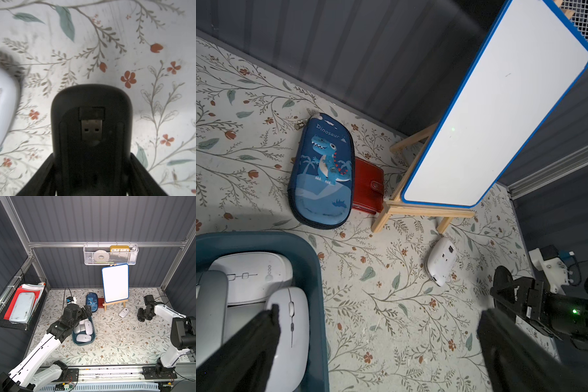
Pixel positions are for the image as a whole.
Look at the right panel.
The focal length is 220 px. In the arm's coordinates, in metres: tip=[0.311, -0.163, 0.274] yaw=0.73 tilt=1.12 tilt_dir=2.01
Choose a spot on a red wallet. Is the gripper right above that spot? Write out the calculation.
Red wallet: at (368, 186)
Spot straight below the gripper: (277, 337)
Offset right in the image ≈ 0.116 m
Offset up in the image ≈ 0.245 m
Image right, in the arm's axes = (cos(yaw), sin(yaw)) = (cos(0.73), sin(0.73)) = (0.745, 0.667)
Image up, in the arm's axes = (-sin(yaw), cos(yaw)) = (-0.667, 0.745)
Move = offset right × image right + offset up × image up = 0.116 × (0.745, 0.667) + 0.245 × (-0.667, 0.745) = (-0.077, 0.260) m
Target = tip + move = (0.311, -0.163) + (-0.077, 0.260) = (0.234, 0.097) m
Length of the move = √((-0.077)² + 0.260²) = 0.271 m
Lined up (within 0.02 m)? 0.271 ≥ 0.02, so no
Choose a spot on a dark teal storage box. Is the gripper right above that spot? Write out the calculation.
Dark teal storage box: at (315, 269)
Spot straight below the gripper: (277, 337)
Offset right in the image ≈ 0.021 m
Offset up in the image ≈ 0.070 m
Image right, in the arm's axes = (cos(yaw), sin(yaw)) = (cos(0.73), sin(0.73)) = (0.745, 0.667)
Image up, in the arm's axes = (-sin(yaw), cos(yaw)) = (-0.667, 0.745)
Move = offset right × image right + offset up × image up = 0.021 × (0.745, 0.667) + 0.070 × (-0.667, 0.745) = (-0.031, 0.066) m
Target = tip + move = (0.311, -0.163) + (-0.031, 0.066) = (0.280, -0.097) m
Length of the move = √((-0.031)² + 0.066²) = 0.073 m
Lined up (within 0.02 m)? 0.073 ≥ 0.02, so no
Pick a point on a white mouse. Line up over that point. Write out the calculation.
White mouse: at (441, 261)
Spot straight below the gripper: (277, 337)
Offset right in the image ≈ 0.285 m
Offset up in the image ≈ 0.127 m
Image right, in the arm's axes = (cos(yaw), sin(yaw)) = (cos(0.73), sin(0.73)) = (0.745, 0.667)
Image up, in the arm's axes = (-sin(yaw), cos(yaw)) = (-0.667, 0.745)
Move = offset right × image right + offset up × image up = 0.285 × (0.745, 0.667) + 0.127 × (-0.667, 0.745) = (0.128, 0.285) m
Target = tip + move = (0.311, -0.163) + (0.128, 0.285) = (0.439, 0.122) m
Length of the move = √(0.128² + 0.285²) = 0.312 m
Lined up before moving (within 0.02 m)? 0.312 ≥ 0.02, so no
